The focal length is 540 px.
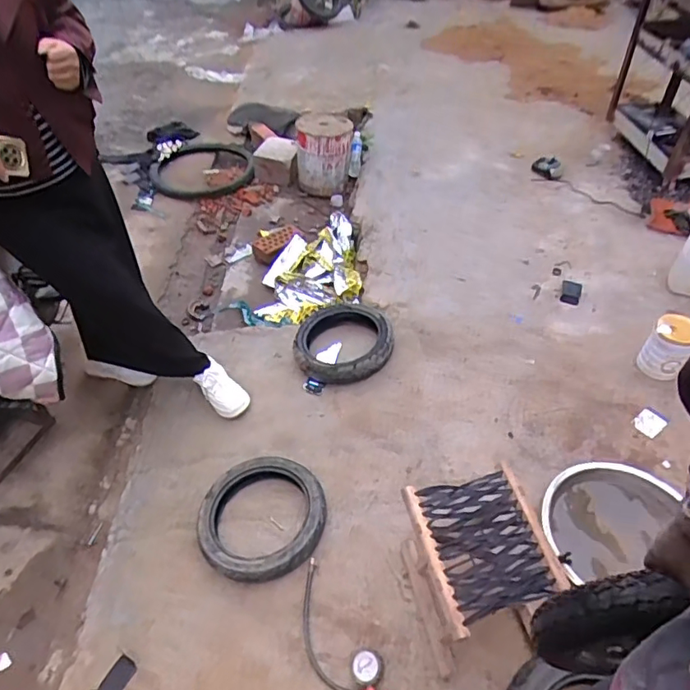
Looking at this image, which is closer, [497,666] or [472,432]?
[497,666]

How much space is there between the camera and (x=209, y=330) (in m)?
2.107

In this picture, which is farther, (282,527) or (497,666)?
(282,527)

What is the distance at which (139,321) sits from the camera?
1.654m

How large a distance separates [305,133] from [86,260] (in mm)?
1585

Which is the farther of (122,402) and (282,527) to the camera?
(122,402)

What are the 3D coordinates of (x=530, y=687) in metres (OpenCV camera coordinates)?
(0.364, 0.673, 1.064)

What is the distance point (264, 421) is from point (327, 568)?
0.513 m

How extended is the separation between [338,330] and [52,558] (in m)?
1.104

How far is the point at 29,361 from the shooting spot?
1374 millimetres

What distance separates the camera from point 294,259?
241.0 cm

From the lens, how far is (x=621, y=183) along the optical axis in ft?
8.155

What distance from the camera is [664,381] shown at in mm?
1683

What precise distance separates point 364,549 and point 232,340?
36.62 inches

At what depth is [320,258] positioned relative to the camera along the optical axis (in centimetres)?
246.4

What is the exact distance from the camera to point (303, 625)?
126.8 centimetres

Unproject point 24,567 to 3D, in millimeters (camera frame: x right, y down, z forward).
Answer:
(-871, 603, 1469)

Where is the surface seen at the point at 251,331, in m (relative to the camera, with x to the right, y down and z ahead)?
(-0.352, -0.051, 2.041)

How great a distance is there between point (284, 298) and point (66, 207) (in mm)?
1081

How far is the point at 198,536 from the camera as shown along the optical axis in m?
1.421

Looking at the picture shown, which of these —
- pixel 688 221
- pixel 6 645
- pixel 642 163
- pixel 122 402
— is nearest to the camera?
pixel 6 645

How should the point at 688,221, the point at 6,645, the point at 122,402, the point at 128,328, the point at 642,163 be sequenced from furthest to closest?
the point at 642,163
the point at 688,221
the point at 122,402
the point at 128,328
the point at 6,645

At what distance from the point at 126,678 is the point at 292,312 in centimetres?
133.0
